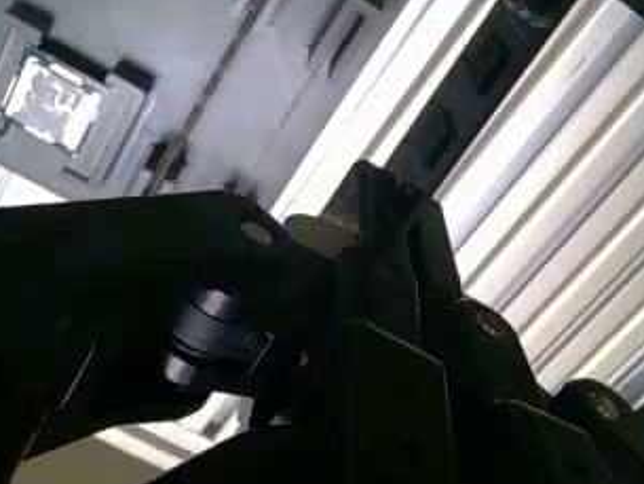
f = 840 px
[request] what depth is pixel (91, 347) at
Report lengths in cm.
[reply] 9 centimeters
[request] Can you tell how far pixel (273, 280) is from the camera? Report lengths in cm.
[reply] 11 centimeters
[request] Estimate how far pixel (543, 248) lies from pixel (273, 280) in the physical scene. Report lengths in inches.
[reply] 12 inches
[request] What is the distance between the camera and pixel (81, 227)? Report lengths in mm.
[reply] 95 millimeters
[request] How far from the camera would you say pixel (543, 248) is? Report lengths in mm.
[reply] 395 millimeters
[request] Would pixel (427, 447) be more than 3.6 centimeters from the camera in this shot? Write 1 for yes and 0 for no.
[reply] 1
